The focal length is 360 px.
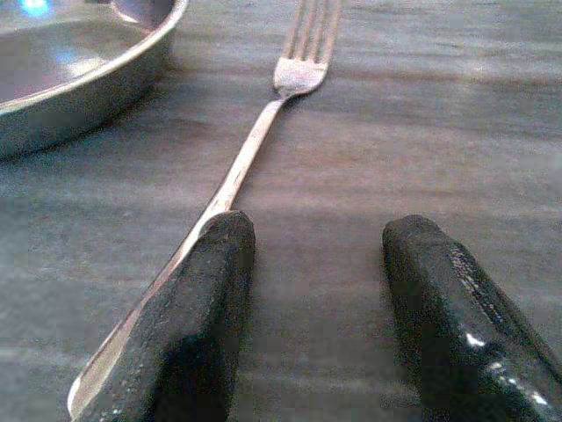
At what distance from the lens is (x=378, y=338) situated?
8.4 cm

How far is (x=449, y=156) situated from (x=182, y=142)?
94 mm

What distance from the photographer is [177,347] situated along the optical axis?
0.185ft

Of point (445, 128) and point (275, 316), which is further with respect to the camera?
point (445, 128)

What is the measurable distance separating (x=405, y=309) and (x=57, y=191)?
0.362 feet

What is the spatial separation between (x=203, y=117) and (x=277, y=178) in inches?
1.71

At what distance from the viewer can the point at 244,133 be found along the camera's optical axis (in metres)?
0.131

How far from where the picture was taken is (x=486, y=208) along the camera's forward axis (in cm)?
10.8

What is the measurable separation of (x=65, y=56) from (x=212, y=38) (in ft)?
0.221

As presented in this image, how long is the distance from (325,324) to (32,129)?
10.6 centimetres

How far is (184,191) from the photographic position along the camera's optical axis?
0.374 ft

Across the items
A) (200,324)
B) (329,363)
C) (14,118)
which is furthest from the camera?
(14,118)

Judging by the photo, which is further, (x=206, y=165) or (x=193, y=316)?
(x=206, y=165)

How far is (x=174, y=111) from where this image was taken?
0.458 feet

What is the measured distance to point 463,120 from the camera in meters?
0.135

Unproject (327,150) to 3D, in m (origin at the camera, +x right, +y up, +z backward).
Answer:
(0.016, 0.020, -0.125)

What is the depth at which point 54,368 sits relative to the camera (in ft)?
0.266

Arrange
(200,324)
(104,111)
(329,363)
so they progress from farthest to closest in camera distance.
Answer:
(104,111) > (329,363) > (200,324)

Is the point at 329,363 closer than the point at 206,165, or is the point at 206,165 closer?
the point at 329,363

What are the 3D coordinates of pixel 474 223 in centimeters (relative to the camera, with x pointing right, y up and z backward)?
(5.7, -0.5, -10.5)

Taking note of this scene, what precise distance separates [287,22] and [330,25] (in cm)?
2.2

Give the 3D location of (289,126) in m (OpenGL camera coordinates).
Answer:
(0.003, 0.031, -0.133)

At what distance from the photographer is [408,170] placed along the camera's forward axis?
0.390 feet
